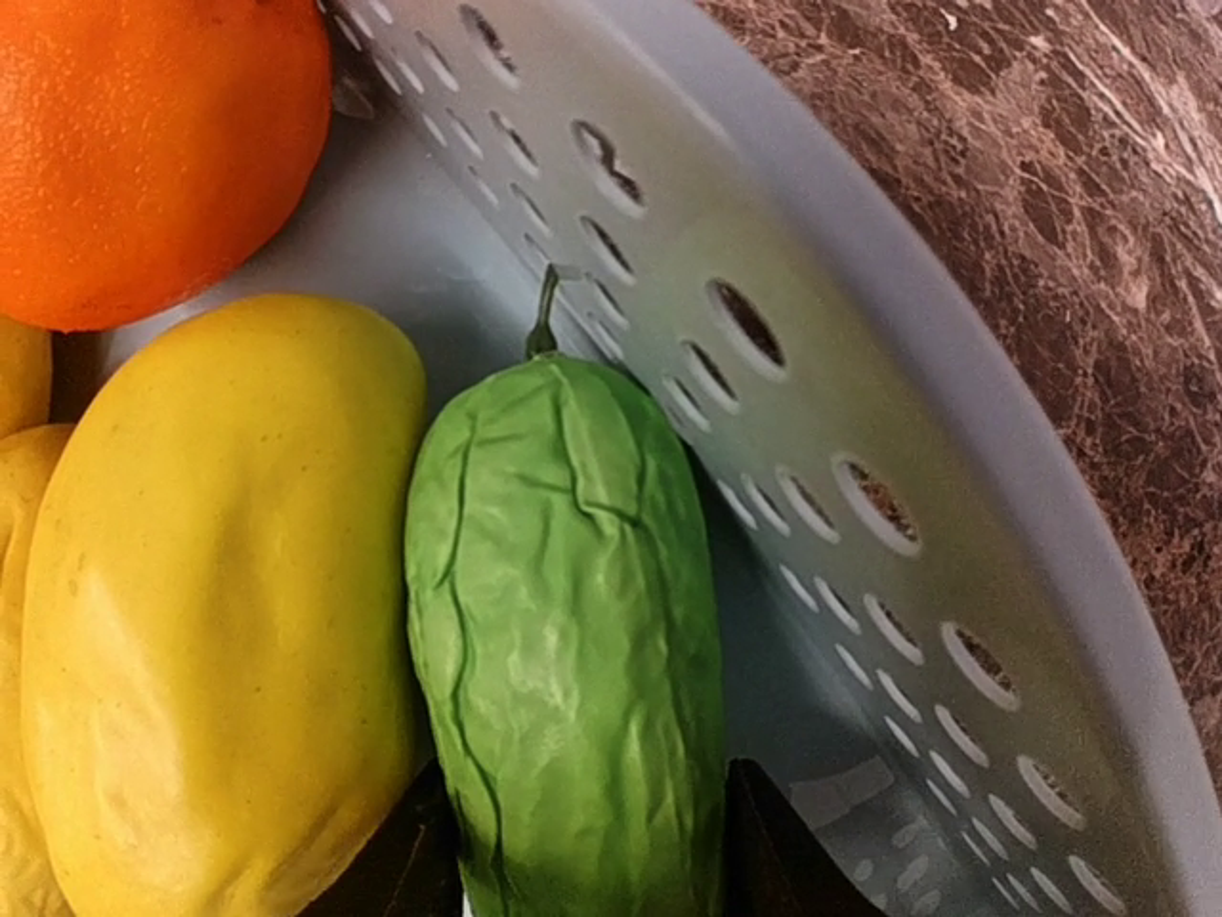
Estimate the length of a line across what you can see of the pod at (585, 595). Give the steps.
Actual span ≈ 3.7 cm
Opposite edges: (408, 604), (713, 589)
Span in pixels = √((713 - 408)² + (604 - 589)²) = 305 px
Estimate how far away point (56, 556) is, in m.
0.063
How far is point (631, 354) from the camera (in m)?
0.083
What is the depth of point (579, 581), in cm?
6.9
